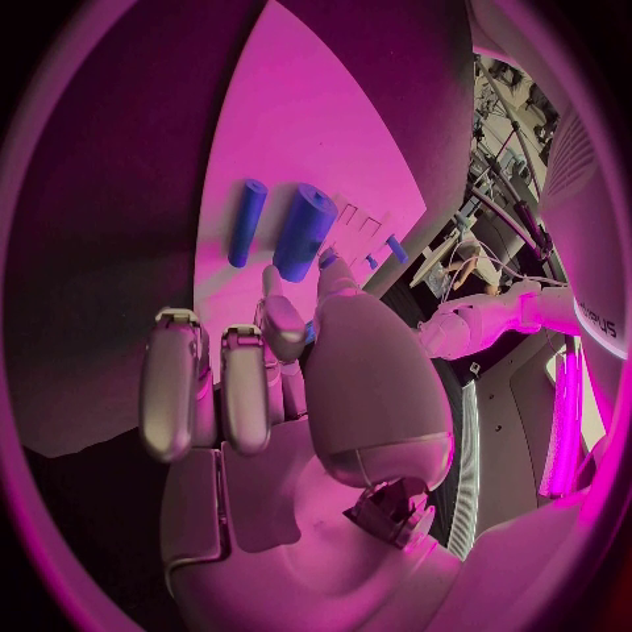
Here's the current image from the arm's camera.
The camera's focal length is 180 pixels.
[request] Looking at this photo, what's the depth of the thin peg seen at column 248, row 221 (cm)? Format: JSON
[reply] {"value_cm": 9.8}
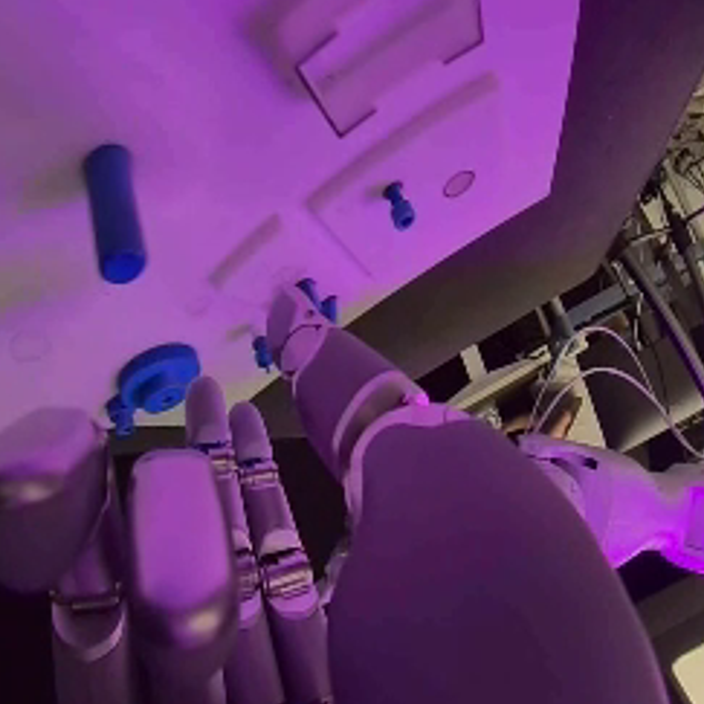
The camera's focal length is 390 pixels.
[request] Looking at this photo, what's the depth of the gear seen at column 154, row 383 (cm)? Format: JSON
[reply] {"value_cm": 24.8}
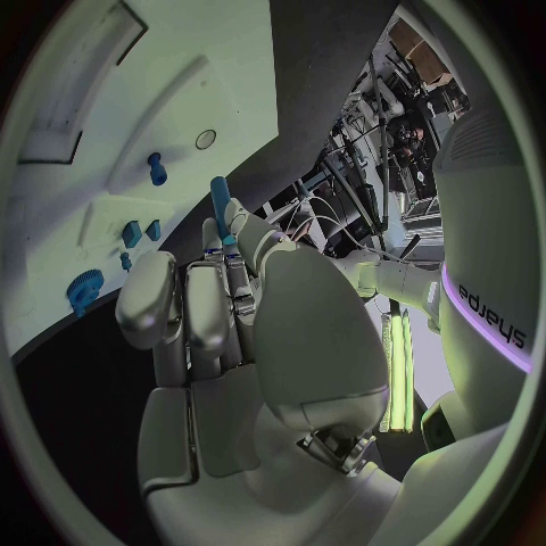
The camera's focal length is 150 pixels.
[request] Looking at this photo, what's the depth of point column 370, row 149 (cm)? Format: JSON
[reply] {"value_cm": 220.6}
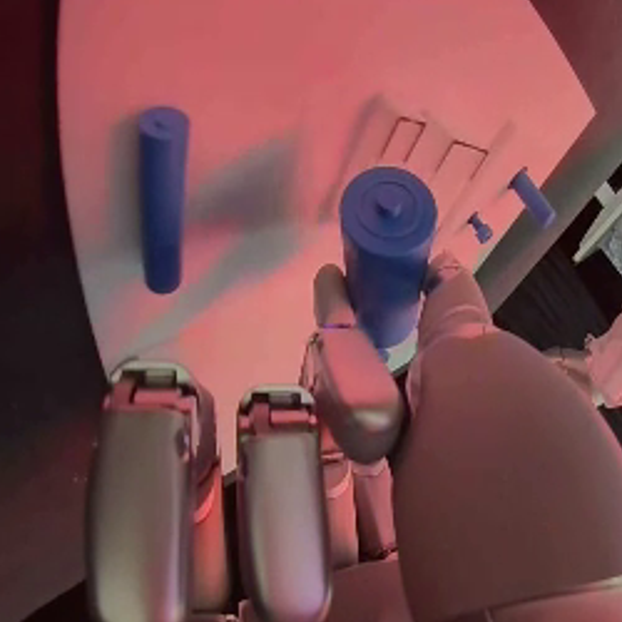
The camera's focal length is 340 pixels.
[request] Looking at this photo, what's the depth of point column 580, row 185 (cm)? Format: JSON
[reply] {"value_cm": 38.5}
